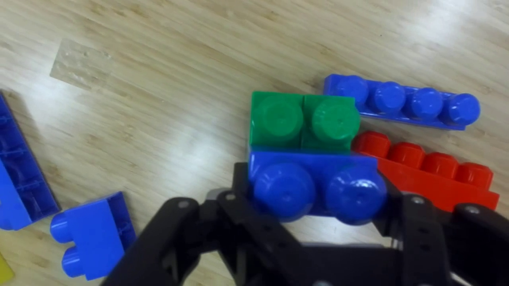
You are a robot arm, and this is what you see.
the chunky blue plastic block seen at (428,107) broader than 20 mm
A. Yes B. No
A. Yes

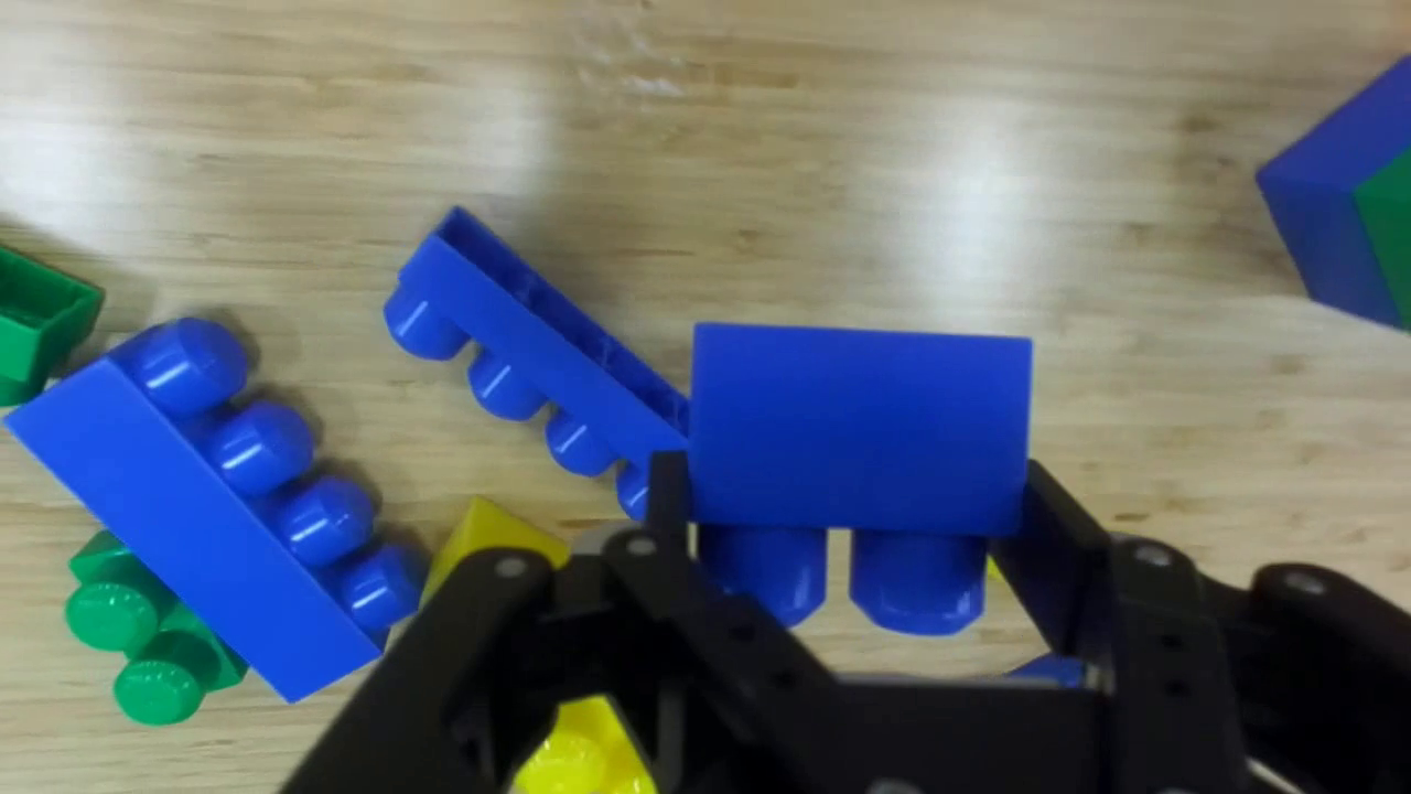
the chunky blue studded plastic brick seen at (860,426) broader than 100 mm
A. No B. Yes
A. No

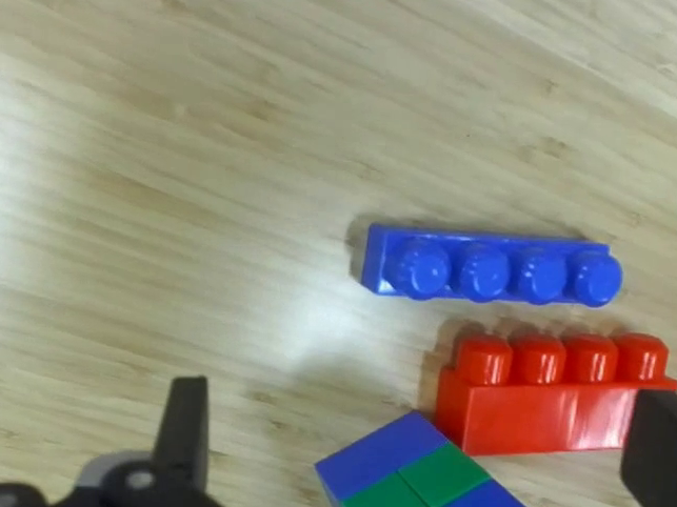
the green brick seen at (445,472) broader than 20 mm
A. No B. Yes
B. Yes

